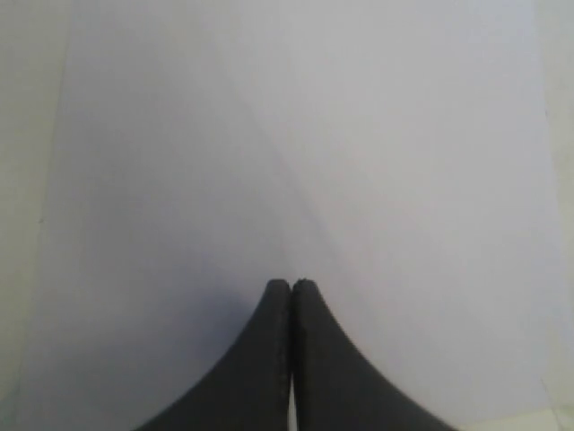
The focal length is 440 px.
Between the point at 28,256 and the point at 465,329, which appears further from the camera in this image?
the point at 465,329

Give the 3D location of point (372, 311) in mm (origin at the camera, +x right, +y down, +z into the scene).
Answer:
(31, 41, 156)

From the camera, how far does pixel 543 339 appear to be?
0.641ft

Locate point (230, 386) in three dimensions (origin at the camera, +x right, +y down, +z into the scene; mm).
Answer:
(-9, 30, 70)

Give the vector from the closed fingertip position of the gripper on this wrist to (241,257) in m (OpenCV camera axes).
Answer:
(-0.015, -0.012, 0.019)

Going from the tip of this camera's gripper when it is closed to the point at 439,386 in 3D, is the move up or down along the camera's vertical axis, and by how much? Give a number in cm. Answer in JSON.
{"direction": "down", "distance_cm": 3.8}

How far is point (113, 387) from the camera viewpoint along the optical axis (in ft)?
0.377

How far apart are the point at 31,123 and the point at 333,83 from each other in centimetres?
10.4

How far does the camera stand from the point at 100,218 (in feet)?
0.399

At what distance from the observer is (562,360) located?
19.9 centimetres

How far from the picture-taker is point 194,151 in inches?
5.48

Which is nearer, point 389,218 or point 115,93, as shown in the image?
point 115,93

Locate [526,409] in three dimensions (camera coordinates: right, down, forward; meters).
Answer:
(0.098, 0.087, 0.181)

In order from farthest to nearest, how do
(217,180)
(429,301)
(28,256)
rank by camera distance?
(429,301) → (217,180) → (28,256)

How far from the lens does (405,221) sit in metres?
0.174

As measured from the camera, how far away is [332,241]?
155 mm

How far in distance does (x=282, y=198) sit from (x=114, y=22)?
0.248ft

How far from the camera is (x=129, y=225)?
0.125 m

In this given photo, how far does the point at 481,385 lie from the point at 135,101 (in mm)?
163

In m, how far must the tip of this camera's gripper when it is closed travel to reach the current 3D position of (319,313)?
0.025

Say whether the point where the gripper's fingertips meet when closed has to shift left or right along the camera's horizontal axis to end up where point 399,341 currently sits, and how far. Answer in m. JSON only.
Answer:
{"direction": "right", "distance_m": 0.039}

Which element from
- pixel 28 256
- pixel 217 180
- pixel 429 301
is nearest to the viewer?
pixel 28 256

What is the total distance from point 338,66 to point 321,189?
52 mm

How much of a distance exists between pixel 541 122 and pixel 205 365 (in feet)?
0.679

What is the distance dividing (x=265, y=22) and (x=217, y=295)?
0.327 feet

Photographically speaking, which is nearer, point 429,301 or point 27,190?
point 27,190

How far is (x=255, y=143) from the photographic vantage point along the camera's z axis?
150mm
